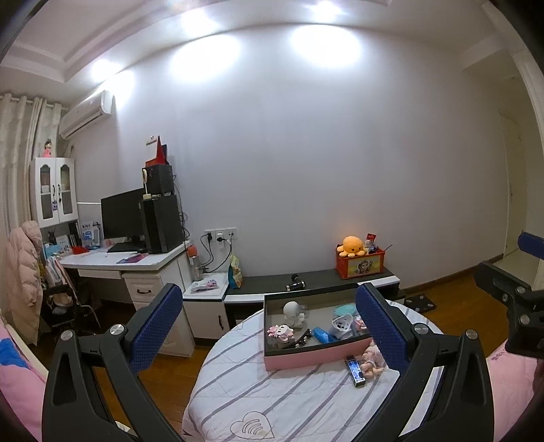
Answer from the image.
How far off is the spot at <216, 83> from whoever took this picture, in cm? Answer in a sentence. It's about 134 centimetres away.
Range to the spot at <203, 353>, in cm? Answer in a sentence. It's roughly 122 centimetres from the lens.
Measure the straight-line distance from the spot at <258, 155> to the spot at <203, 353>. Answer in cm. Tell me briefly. roughly 146 centimetres
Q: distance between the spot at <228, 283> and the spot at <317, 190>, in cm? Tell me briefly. Estimated: 91 centimetres.
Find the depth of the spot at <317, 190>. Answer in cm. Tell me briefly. Depth: 145 centimetres.
